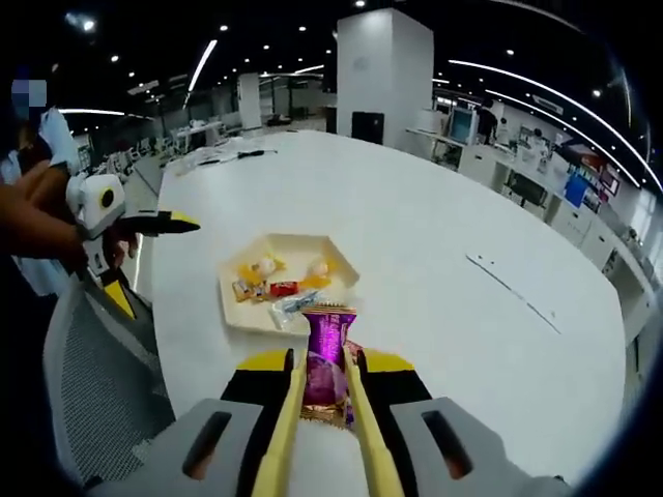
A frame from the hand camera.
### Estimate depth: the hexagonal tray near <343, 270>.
Somewhere near 0.347 m.

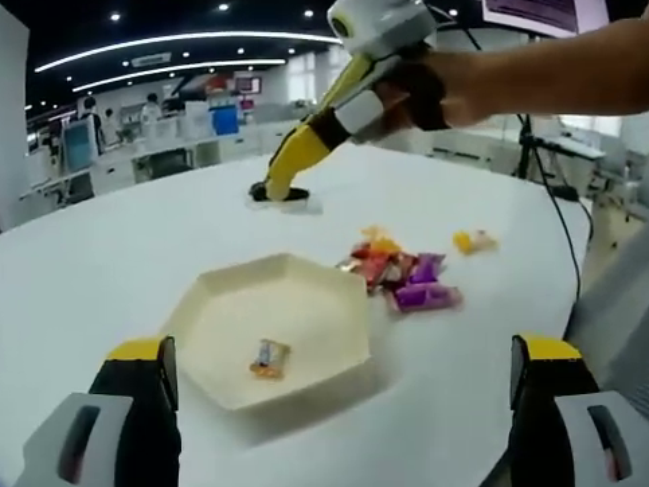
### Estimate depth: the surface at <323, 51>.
Somewhere near 5.309 m.

